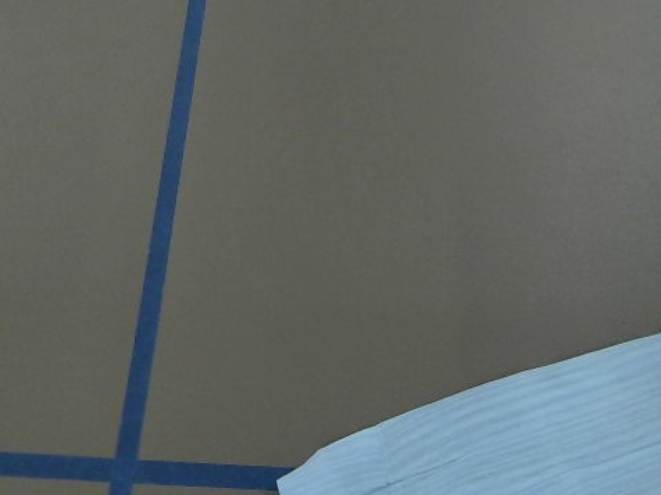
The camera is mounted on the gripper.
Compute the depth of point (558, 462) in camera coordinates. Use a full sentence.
Point (558, 462) lies at roughly 30.1 cm from the camera.
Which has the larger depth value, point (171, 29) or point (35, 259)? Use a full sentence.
Measured from the camera, the farther of point (171, 29) and point (35, 259) is point (171, 29).
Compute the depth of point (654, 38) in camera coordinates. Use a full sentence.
Point (654, 38) lies at roughly 39.0 cm from the camera.
